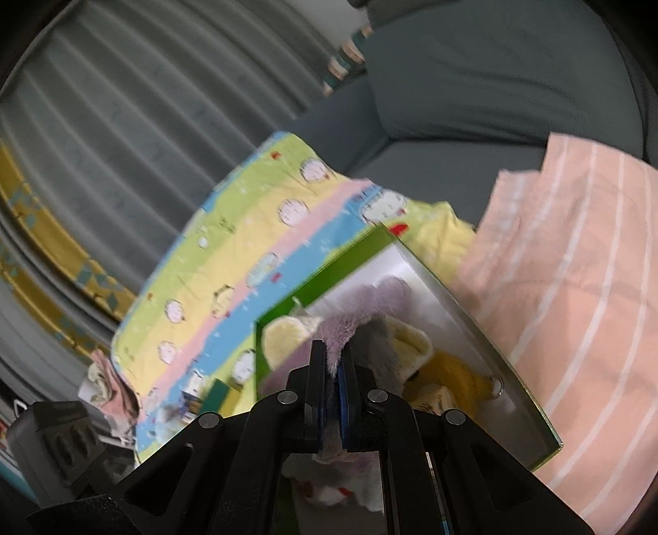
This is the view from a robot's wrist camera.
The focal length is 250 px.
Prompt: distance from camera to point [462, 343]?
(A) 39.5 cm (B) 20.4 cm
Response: B

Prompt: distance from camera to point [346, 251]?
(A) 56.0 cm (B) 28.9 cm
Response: B

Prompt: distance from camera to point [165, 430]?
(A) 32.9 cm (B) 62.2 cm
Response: A

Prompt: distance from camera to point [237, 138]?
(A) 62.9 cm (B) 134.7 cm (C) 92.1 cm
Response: C

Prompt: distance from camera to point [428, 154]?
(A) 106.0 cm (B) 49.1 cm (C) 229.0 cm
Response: B

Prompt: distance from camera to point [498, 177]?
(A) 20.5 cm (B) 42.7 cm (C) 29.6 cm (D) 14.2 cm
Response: C

